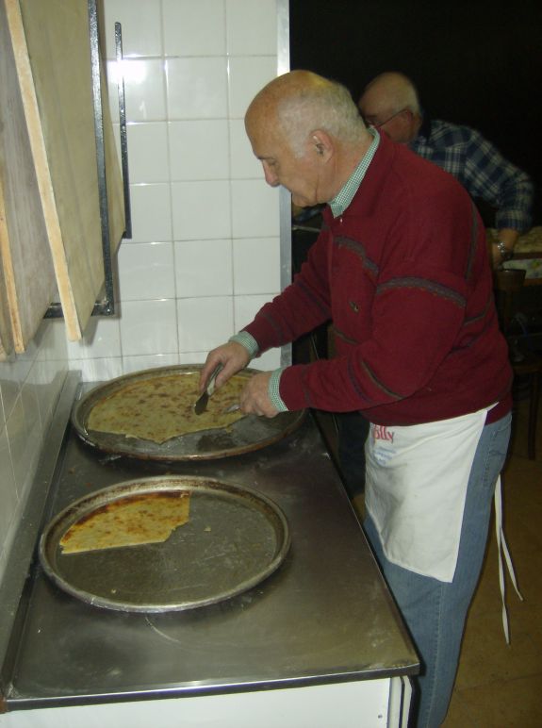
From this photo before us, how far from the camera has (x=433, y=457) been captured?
54.7 inches

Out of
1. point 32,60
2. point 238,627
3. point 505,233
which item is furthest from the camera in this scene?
point 505,233

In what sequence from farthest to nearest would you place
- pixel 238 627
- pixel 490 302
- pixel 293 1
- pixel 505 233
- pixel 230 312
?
pixel 293 1 > pixel 505 233 > pixel 230 312 > pixel 490 302 > pixel 238 627

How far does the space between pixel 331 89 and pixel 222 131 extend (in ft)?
2.32

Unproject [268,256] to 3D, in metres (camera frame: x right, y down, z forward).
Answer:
(-0.01, -0.33, 2.02)

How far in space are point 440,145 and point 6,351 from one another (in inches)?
91.4

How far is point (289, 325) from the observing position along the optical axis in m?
1.74

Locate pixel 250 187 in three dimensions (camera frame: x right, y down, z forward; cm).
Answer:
(-6, -51, 195)

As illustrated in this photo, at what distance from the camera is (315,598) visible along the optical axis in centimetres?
104

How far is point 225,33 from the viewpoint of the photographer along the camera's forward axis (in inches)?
70.7

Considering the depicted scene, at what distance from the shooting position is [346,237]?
131cm

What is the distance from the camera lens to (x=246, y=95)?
1.86m

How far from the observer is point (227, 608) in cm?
101

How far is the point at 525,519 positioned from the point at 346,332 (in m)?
1.83

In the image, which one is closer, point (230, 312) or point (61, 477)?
point (61, 477)

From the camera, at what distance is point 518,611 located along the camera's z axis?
7.55 ft

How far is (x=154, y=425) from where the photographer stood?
1610 millimetres

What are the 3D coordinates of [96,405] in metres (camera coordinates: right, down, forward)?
(-0.45, 0.11, 1.71)

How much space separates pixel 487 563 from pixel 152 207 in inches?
71.1

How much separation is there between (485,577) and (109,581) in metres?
1.81

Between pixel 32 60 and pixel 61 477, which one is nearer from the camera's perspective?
pixel 32 60

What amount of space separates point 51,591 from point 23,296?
0.50 m

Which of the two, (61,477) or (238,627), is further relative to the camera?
(61,477)
